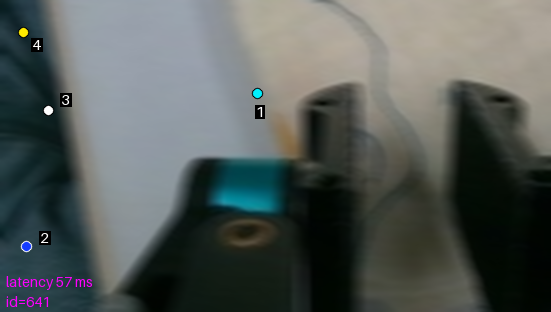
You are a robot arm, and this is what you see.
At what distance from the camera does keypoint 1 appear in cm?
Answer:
13.0
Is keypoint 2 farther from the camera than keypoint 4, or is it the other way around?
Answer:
keypoint 4
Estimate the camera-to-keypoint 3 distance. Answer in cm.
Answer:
29.8
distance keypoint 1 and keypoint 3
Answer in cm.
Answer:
19.7
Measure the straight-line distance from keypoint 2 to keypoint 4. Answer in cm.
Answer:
11.9
